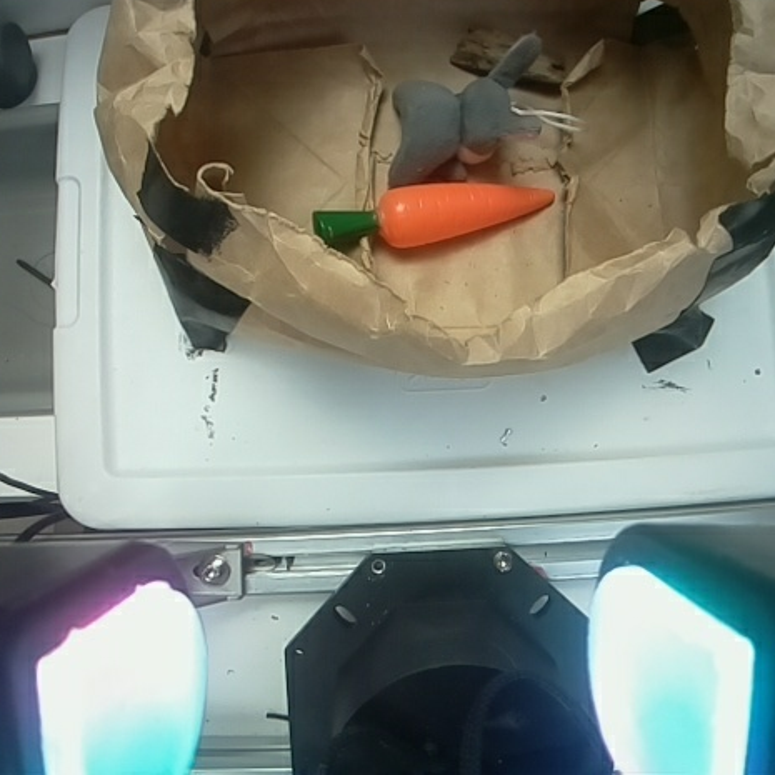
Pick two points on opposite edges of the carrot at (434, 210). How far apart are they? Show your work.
Actual size ≈ 2.7 cm
Opposite edges: (429, 185), (440, 241)
Apparent size = sqrt((440 - 429)^2 + (241 - 185)^2) = 57 px
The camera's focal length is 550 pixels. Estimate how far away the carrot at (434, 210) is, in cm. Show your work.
Distance from the camera = focal length * actual size / apparent size = 550 * 2.7 / 57 = 26.1 cm
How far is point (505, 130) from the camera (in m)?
0.24
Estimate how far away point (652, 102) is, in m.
0.28
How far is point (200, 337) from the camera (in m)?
0.28
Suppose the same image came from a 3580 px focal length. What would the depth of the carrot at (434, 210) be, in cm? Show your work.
Distance from the camera = focal length * actual size / apparent size = 3580 * 2.7 / 57 = 169.6 cm
